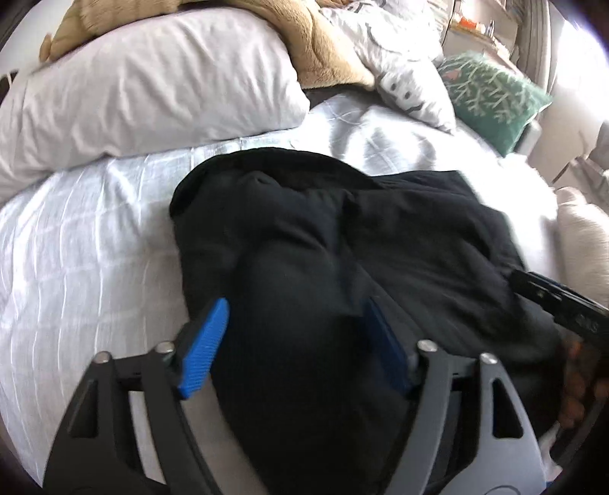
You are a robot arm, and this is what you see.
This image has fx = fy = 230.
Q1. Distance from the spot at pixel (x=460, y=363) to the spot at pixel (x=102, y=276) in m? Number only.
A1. 0.294

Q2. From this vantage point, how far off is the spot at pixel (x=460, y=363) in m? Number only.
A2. 0.066

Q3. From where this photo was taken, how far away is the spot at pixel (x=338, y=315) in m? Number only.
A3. 0.125

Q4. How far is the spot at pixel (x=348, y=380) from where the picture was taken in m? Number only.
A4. 0.105

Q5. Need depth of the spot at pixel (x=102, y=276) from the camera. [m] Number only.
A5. 0.185

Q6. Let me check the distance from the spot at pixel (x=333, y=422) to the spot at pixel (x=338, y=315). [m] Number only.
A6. 0.061

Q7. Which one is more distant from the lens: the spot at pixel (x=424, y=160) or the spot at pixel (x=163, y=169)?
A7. spot at pixel (x=424, y=160)

